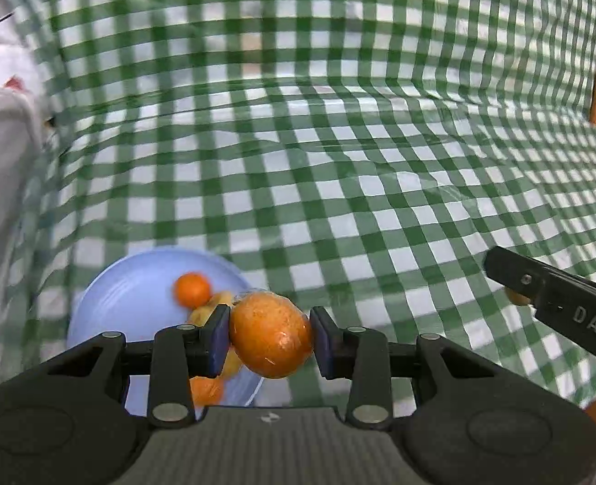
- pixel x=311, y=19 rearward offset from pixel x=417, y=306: 126 mm
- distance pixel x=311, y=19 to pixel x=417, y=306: 472 mm
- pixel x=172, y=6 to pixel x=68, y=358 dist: 536 mm
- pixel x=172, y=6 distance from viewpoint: 408 mm
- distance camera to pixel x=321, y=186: 435 mm
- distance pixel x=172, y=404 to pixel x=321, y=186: 392 mm
